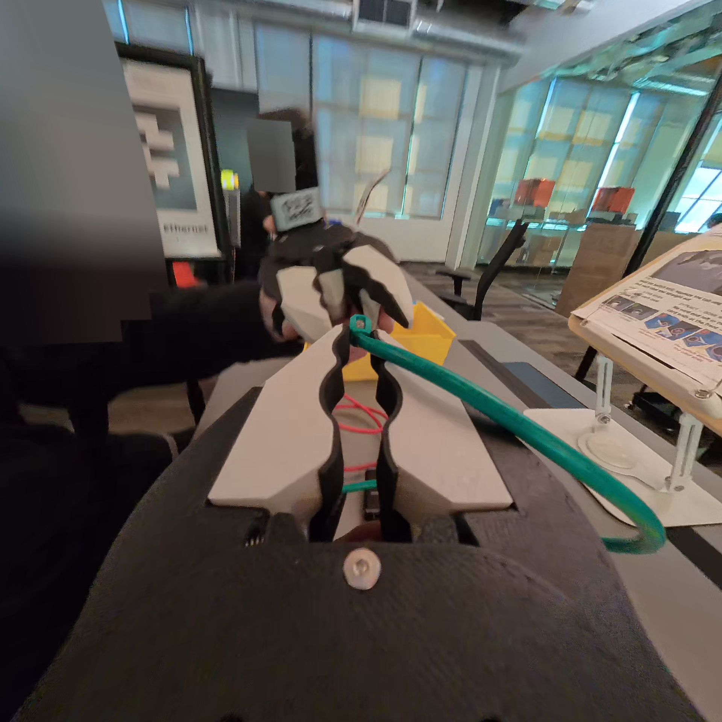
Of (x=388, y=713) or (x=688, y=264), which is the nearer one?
(x=388, y=713)

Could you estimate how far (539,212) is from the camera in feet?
16.010

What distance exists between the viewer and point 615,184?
15.870ft

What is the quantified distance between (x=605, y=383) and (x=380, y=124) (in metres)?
5.391

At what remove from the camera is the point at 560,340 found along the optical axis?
2772 millimetres

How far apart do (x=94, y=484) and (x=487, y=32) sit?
18.170ft

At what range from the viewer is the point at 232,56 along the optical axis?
12.044ft

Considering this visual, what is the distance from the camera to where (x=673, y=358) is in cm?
34.9

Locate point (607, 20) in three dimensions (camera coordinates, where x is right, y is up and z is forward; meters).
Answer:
(2.245, 3.099, 2.754)

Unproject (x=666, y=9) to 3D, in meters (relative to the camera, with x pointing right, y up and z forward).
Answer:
(2.340, 2.695, 2.323)

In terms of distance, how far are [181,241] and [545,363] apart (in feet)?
2.745

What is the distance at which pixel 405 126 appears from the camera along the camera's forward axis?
180.63 inches

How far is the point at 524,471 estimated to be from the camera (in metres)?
0.070

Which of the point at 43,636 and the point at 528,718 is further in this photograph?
the point at 43,636

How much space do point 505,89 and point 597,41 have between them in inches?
55.46

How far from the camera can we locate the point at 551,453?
0.256 ft

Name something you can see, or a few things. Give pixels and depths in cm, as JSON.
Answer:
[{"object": "desk", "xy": [664, 609], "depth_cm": 28.7}, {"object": "stand", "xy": [608, 384], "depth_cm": 48.6}]

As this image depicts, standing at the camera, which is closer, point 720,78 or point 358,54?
point 720,78
